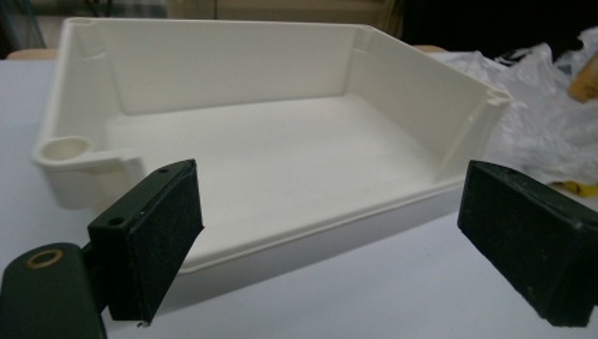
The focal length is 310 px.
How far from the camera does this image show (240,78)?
1.019 feet

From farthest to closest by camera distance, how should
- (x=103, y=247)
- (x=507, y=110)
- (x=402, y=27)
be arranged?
(x=402, y=27), (x=507, y=110), (x=103, y=247)

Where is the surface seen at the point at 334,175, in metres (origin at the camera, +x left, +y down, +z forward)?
(-0.029, 0.005, 0.253)

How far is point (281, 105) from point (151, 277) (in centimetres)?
28.3

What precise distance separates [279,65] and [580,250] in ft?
0.977

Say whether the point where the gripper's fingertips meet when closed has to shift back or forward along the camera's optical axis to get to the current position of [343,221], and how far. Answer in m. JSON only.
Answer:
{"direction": "forward", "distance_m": 0.071}

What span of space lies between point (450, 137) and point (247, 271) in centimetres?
20.9

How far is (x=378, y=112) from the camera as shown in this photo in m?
0.344

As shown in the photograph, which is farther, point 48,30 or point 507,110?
point 48,30

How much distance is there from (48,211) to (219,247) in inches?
4.99

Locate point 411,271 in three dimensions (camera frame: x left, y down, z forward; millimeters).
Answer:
(-69, 63, 188)

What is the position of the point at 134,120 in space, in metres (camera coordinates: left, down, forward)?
(0.150, -0.045, 0.278)

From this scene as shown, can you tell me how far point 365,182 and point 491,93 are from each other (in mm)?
116

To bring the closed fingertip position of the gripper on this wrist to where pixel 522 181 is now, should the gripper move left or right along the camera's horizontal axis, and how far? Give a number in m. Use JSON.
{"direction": "right", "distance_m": 0.051}

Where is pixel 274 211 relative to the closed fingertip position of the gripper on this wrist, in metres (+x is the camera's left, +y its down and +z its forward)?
(0.027, 0.022, 0.102)

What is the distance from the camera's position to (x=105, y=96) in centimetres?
25.7

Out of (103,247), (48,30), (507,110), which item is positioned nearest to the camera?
(103,247)

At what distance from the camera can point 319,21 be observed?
166.1cm

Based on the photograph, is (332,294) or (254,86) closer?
(332,294)

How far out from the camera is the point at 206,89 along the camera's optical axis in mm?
302

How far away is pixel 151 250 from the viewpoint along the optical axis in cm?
7.0

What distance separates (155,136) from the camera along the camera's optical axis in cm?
26.5

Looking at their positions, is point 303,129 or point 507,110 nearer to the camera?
point 507,110

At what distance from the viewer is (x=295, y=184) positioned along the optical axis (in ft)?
0.785

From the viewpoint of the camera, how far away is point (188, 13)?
138.3 centimetres

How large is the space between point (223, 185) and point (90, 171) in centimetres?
11.4

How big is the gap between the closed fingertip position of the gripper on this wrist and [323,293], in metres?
0.084
